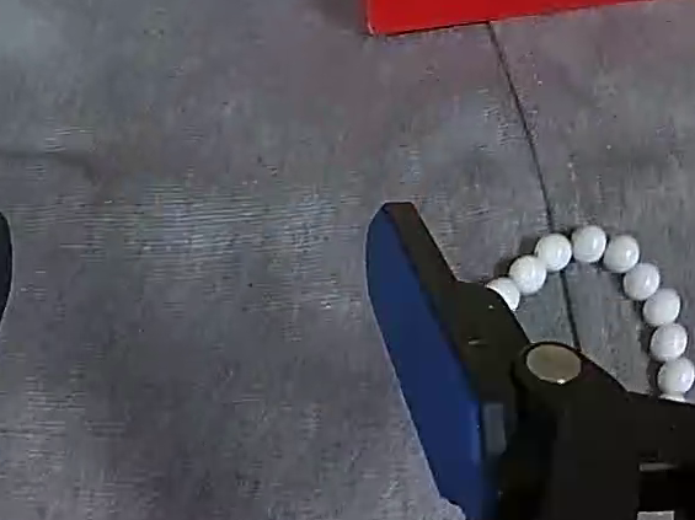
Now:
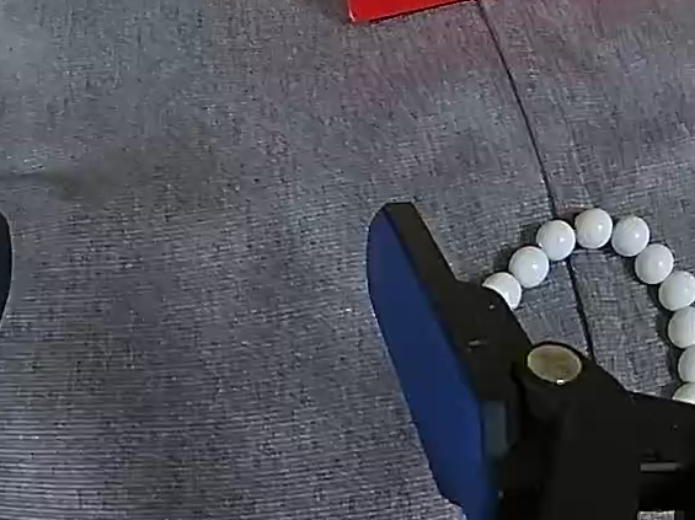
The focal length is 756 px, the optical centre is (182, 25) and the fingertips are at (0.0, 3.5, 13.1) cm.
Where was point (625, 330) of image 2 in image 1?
[611, 341]
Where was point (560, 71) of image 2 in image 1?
[562, 97]
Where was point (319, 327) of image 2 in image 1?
[327, 319]
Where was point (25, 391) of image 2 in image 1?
[32, 368]
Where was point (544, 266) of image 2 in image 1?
[541, 275]
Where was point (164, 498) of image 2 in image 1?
[168, 475]
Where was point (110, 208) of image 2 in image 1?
[125, 194]
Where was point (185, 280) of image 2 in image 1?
[198, 267]
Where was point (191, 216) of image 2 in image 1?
[206, 207]
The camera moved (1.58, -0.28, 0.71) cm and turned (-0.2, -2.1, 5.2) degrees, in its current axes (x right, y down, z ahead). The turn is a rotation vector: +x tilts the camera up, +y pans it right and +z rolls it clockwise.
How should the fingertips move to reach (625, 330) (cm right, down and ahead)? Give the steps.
In image 1: (611, 341)
Lens distortion: too large to triangulate
Depth by eye ≈ 13.9 cm
Right of the camera ≈ 10.0 cm
Down from the camera ≈ 6.9 cm
From the fingertips = (right, down, depth) - fingertips = (10.0, 6.9, 13.9) - (0.0, 3.5, 13.1) = (10.0, 3.4, 0.8) cm
Between the fingers? no
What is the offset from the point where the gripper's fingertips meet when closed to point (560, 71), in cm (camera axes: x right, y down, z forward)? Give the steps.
In image 1: (562, 97)
Lens distortion: too large to triangulate
Depth by eye ≈ 18.8 cm
Right of the camera ≈ 10.3 cm
Down from the camera ≈ 1.3 cm
From the fingertips = (right, down, depth) - fingertips = (10.3, 1.3, 18.8) - (0.0, 3.5, 13.1) = (10.3, -2.2, 5.7) cm
Between the fingers? no
